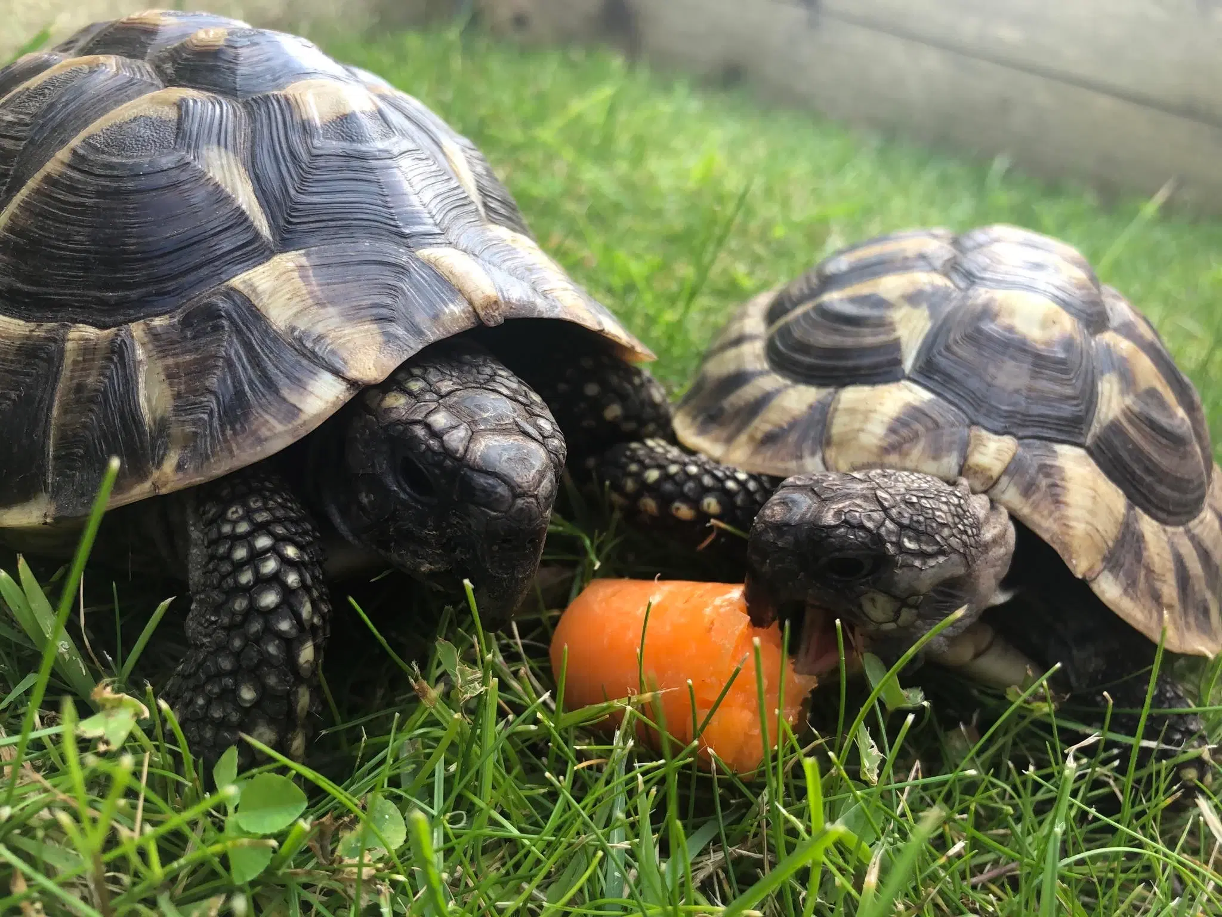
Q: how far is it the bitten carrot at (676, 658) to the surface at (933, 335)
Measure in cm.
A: 8.0 centimetres.
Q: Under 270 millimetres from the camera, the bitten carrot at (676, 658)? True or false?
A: True.
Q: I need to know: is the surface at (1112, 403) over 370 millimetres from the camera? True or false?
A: False.
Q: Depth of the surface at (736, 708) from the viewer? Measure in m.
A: 0.141 metres.
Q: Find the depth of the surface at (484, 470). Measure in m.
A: 0.138 metres.
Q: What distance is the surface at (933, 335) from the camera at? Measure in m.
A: 0.188 metres.
